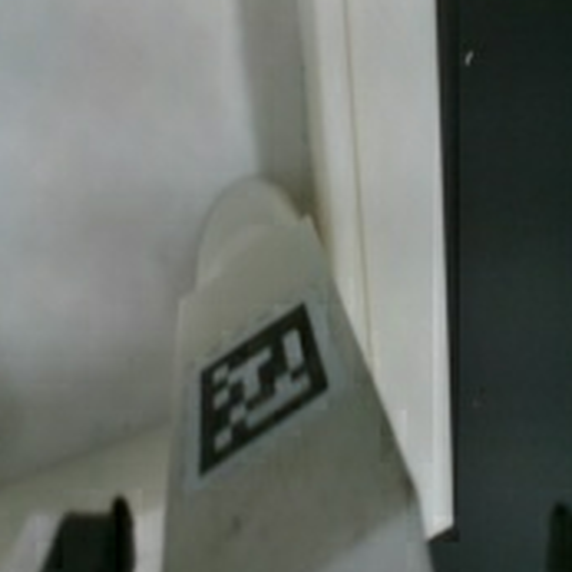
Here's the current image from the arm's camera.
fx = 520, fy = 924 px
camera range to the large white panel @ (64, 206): 13.8cm
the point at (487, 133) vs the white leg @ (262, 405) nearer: The white leg @ (262, 405)
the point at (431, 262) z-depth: 12.7cm
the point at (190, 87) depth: 13.6cm
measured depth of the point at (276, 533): 6.2cm
